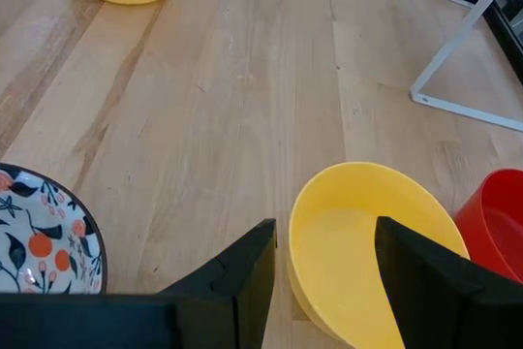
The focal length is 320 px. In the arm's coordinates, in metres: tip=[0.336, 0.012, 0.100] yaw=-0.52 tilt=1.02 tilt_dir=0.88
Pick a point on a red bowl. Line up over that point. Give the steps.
Red bowl: pixel (520, 233)
Where the gripper would land: (265, 304)
Error right in the image ≈ 0.234 m
Error up in the image ≈ 0.078 m
Image right, in the arm's axes = (cos(yaw), sin(yaw)) = (cos(-0.52), sin(-0.52)) = (0.868, -0.497)
Image up, in the arm's axes = (-sin(yaw), cos(yaw)) = (0.497, 0.868)
Move = error right · image right + error up · image up = 0.234 · (0.868, -0.497) + 0.078 · (0.497, 0.868) = (0.242, -0.049) m
Goal = tip + move = (0.336, 0.012) + (0.242, -0.049) = (0.578, -0.037) m
Length of the move = √(0.242² + (-0.049)²) = 0.247 m
Lined up before the move (within 0.02 m)? 0.247 ≥ 0.02, so no
